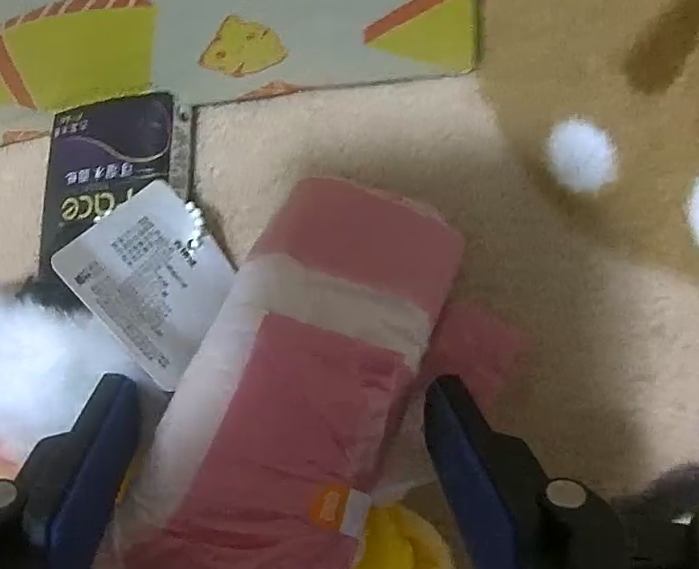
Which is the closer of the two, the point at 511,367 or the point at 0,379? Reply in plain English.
Should be the point at 0,379.
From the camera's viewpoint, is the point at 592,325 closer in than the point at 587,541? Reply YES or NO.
NO
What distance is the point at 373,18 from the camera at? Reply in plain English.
Its depth is about 0.13 metres.
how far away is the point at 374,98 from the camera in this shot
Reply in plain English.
Around 0.16 metres.
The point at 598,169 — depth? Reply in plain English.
Around 0.15 metres.
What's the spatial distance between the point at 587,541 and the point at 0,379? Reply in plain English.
approx 0.12 metres
